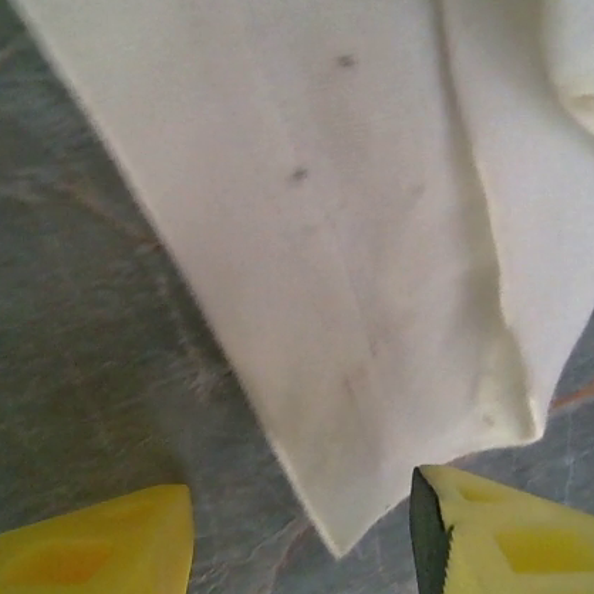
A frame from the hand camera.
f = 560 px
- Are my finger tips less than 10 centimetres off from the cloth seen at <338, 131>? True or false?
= True
